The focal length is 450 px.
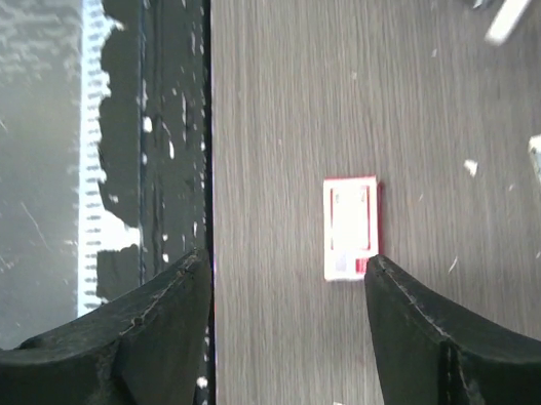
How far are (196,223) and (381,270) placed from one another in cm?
24.8

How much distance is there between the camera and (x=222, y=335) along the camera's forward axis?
340 millimetres

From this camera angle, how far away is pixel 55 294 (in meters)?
0.402

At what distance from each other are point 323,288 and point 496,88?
17.7 centimetres

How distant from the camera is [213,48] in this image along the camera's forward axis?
367mm

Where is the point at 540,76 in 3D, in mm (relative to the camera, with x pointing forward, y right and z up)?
(272, 172, 80)

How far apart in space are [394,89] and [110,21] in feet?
0.867

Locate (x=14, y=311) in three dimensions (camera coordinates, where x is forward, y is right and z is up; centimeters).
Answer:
(41.9, -23.6, -10.1)

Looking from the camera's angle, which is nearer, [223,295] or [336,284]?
[336,284]

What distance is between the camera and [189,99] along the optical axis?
0.371m

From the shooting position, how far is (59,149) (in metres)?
0.416

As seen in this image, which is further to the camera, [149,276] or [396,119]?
[149,276]

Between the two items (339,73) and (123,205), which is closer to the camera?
(339,73)

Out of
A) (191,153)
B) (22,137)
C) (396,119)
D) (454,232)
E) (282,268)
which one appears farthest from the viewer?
(22,137)

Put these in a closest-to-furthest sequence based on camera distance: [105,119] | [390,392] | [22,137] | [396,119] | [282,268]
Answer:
[390,392], [396,119], [282,268], [105,119], [22,137]

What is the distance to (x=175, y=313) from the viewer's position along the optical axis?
10.5cm

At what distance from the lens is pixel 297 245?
324 mm

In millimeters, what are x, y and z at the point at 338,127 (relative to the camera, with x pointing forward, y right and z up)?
(320, 49, 54)

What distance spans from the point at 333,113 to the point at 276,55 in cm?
6.7

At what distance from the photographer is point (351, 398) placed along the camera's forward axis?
299mm

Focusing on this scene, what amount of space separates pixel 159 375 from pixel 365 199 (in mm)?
219

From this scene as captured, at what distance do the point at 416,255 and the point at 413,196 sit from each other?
40 mm

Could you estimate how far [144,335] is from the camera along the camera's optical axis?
0.281 ft
